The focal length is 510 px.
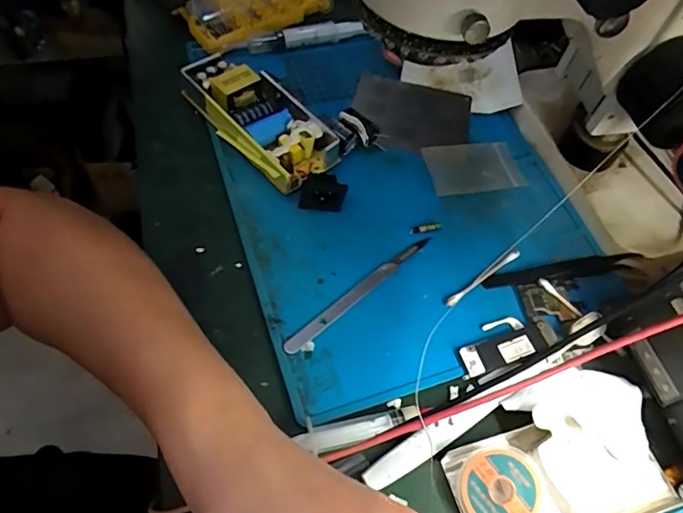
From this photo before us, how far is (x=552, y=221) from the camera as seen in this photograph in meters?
0.373

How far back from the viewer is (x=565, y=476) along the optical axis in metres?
0.281

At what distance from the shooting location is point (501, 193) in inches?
15.14

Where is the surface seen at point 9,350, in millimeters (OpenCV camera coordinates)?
(-595, 169, 908)

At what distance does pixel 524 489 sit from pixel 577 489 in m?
0.036

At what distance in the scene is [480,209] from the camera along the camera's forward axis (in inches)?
14.92

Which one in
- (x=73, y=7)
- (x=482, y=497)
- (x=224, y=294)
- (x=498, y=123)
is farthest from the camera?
(x=73, y=7)

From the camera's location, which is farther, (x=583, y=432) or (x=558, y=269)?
(x=558, y=269)

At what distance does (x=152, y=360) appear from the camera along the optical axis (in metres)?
0.231

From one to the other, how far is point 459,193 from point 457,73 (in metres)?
0.134

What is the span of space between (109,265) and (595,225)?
0.324 meters

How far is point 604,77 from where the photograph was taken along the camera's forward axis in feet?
0.956

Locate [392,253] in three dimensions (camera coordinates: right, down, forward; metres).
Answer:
(0.036, -0.002, 0.354)

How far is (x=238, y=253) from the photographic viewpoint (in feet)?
1.114

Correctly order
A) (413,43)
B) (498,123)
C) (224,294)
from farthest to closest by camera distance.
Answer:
(498,123) > (224,294) > (413,43)

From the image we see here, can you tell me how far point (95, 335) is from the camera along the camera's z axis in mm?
245

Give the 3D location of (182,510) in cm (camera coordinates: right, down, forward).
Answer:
(-8.1, 12.9, 25.6)

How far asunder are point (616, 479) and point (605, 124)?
0.214m

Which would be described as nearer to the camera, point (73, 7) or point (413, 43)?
point (413, 43)

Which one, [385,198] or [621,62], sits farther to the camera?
[385,198]

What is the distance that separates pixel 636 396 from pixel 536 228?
129 mm

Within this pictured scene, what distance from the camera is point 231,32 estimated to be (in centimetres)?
42.3

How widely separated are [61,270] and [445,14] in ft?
0.736
